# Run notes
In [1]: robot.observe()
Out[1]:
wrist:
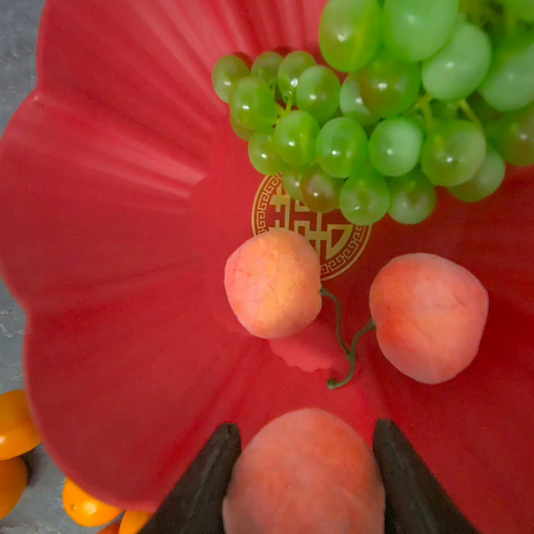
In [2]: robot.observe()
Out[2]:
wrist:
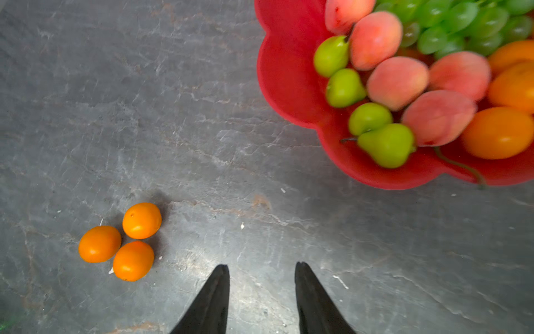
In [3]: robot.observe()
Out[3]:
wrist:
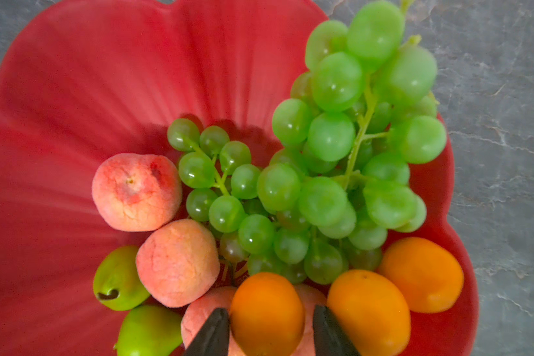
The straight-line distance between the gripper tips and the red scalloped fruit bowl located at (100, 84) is 0.136 meters.
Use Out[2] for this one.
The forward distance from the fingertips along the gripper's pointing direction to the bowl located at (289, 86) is 0.116 meters.
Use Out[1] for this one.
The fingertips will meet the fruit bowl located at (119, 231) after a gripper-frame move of 0.092 meters to the left, 0.036 meters up and 0.075 meters forward.
